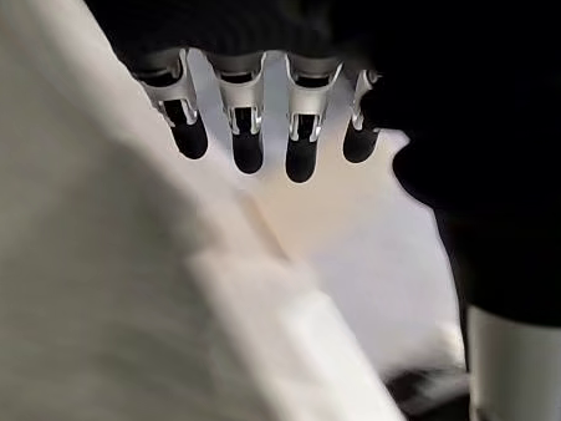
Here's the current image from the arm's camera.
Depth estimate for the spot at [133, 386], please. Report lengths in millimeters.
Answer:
171 mm
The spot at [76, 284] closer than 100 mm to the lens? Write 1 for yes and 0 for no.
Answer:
0
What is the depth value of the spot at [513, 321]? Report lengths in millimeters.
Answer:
68 mm
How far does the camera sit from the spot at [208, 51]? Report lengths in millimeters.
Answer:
81 mm
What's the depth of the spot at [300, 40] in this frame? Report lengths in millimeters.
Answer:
73 mm
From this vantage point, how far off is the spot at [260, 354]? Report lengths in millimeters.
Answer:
170 mm
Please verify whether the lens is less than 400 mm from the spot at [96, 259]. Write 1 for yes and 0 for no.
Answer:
1
